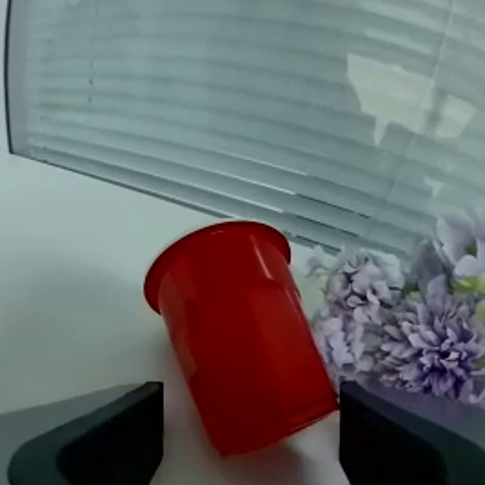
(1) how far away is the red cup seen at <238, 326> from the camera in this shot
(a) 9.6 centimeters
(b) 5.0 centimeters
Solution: a
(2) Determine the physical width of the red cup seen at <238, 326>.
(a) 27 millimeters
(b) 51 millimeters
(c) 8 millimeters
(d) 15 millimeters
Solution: b
